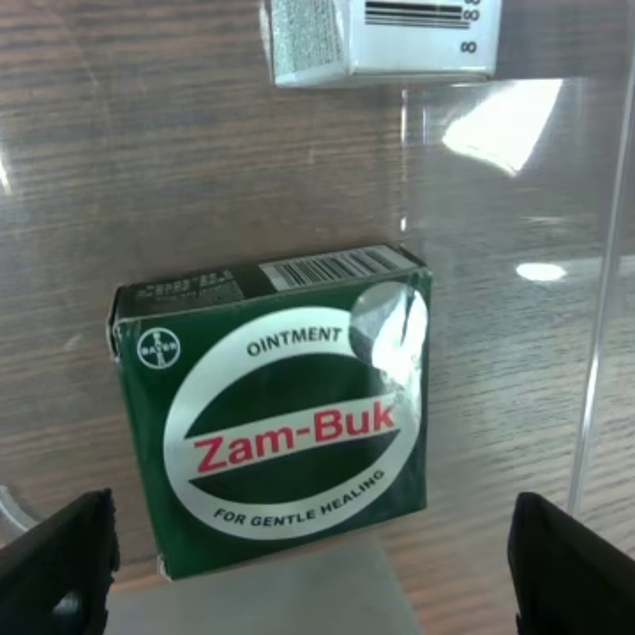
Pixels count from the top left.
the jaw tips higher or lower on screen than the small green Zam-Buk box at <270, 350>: lower
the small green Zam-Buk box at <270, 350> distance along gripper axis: 2.6 cm
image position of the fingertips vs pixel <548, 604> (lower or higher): higher
